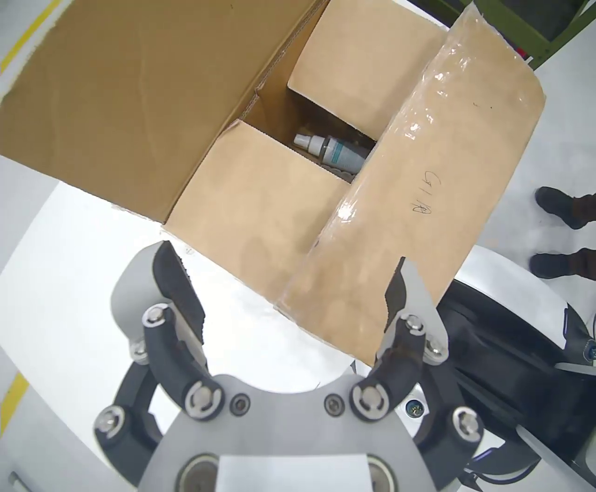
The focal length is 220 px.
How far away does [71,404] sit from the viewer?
1.184 ft

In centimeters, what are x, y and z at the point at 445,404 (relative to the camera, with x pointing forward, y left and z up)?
(6.9, -5.1, -5.1)

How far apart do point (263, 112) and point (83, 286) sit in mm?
417

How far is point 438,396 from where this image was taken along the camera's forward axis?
0.07 metres

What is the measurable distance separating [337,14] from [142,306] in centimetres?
30.4

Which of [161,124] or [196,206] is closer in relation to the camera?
[161,124]

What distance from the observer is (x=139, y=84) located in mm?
137

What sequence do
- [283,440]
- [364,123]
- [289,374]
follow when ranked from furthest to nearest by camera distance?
[289,374], [364,123], [283,440]

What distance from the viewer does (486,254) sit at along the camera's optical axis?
634 mm

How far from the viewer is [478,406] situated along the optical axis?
0.57 meters

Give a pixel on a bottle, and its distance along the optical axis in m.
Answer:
[332,152], 0.321 m

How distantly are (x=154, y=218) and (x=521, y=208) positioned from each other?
1389 millimetres

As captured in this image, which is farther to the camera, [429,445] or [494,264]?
[494,264]

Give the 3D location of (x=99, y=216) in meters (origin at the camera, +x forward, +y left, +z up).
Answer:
(0.372, 0.330, 0.055)

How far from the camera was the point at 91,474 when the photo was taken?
335mm

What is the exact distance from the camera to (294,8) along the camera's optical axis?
191 mm

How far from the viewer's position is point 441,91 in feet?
0.60

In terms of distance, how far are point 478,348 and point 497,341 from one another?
0.05 m
